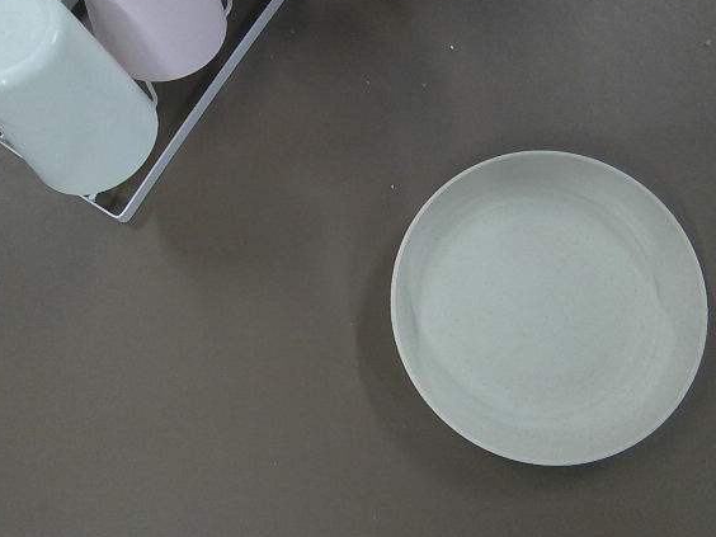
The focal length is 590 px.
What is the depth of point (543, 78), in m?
0.414
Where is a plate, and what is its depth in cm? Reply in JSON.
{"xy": [551, 305], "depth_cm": 39.3}
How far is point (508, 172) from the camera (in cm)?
39.1
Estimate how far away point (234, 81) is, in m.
0.420
